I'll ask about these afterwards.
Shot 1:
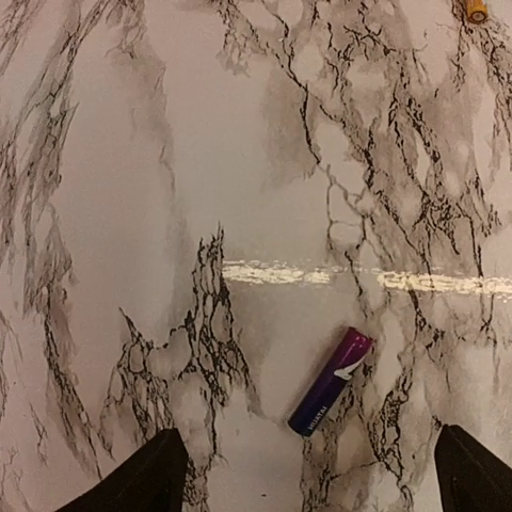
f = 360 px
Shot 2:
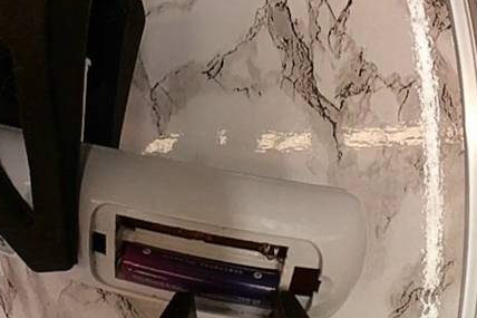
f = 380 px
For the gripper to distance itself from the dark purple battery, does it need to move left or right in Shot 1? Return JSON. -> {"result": "left"}
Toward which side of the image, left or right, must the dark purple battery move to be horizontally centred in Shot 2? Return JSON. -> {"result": "right"}
